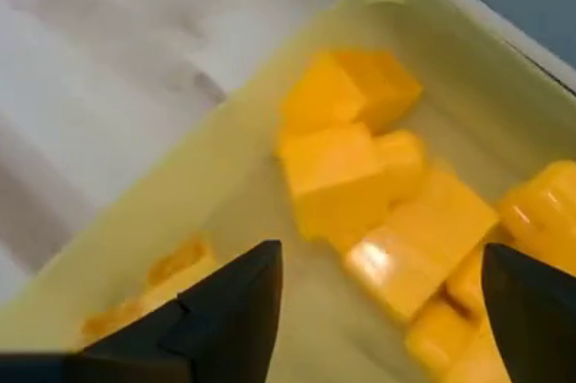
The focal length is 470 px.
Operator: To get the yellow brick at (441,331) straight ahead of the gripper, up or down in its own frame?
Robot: down
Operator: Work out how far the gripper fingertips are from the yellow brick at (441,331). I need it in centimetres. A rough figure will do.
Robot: ~11 centimeters
